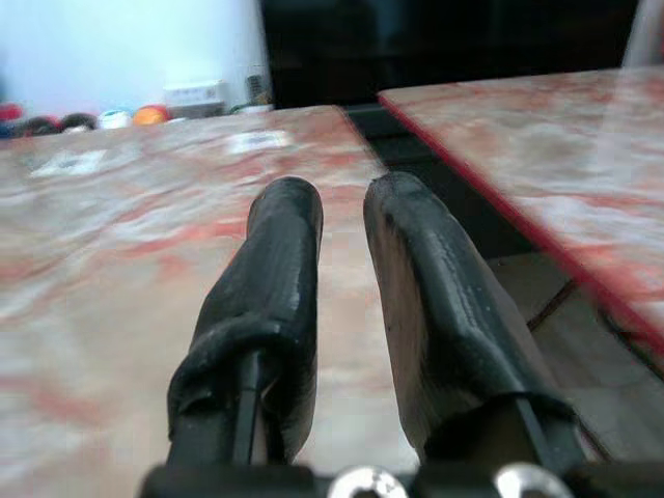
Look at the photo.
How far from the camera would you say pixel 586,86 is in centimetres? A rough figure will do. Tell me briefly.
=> Pixel 586,86 sits about 86 cm away.
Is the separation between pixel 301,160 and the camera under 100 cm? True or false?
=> True.
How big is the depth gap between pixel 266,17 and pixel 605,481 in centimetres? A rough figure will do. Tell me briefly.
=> About 99 cm further away.
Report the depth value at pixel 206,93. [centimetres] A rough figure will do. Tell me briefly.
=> Roughly 126 cm.
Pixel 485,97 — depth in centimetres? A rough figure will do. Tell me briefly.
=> The depth is 84 cm.
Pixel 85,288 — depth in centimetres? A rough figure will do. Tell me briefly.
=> Depth: 37 cm.
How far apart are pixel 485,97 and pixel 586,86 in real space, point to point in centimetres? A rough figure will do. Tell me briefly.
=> About 22 cm, straight-line.
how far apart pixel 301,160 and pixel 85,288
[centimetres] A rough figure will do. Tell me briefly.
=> I'd say 34 cm.
